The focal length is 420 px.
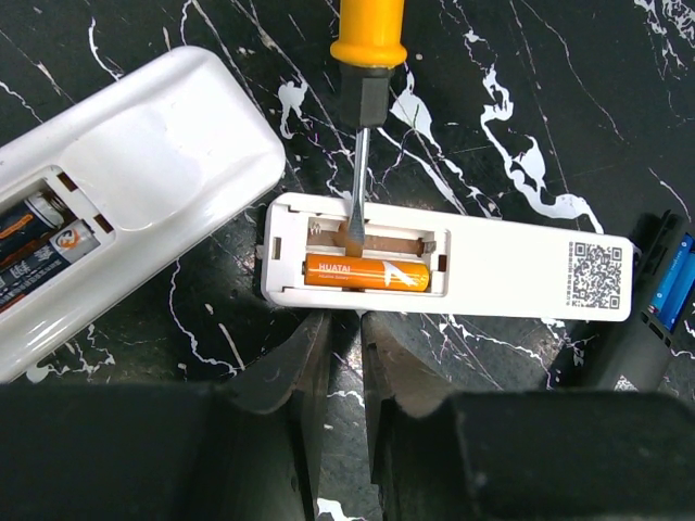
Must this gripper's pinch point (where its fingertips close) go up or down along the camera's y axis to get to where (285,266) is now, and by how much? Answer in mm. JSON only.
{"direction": "up", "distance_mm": 19}

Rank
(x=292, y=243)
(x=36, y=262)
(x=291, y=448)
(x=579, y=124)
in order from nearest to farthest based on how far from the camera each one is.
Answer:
1. (x=291, y=448)
2. (x=36, y=262)
3. (x=292, y=243)
4. (x=579, y=124)

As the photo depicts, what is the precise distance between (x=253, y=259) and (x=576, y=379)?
0.511ft

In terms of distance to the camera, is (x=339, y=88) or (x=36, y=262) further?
(x=339, y=88)

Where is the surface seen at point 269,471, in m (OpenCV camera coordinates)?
(-0.011, 0.027, 0.056)

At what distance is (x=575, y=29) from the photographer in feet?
0.645

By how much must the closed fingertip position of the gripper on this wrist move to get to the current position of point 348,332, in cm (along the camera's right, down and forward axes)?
(0.2, 0.6, 0.8)

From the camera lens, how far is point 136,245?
0.379 feet

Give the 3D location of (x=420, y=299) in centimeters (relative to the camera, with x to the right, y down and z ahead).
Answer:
(2.4, 1.2, 14.3)

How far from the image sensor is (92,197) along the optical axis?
0.110 metres

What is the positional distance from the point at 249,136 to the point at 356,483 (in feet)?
0.422

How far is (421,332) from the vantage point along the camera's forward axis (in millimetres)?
167

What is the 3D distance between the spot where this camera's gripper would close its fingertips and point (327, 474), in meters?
0.058

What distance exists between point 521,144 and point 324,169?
0.092 m

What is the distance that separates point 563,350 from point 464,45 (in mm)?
141

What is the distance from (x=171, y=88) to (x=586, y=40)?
7.50 inches

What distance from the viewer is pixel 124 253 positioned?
11.5cm

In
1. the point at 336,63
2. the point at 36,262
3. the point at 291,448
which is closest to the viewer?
the point at 291,448

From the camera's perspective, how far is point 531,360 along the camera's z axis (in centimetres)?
18.5

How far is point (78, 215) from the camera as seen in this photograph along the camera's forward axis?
11.0 centimetres

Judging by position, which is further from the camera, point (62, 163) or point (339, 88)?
point (339, 88)

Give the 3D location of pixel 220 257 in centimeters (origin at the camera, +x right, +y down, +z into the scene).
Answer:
(-4.3, -0.2, 14.2)

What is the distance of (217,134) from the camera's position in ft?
0.405

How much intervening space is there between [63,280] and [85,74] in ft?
0.217

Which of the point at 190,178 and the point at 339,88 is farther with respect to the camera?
the point at 339,88

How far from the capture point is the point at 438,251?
0.146 metres

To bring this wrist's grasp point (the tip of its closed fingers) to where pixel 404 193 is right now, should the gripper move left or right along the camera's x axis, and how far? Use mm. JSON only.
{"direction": "right", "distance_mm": 23}
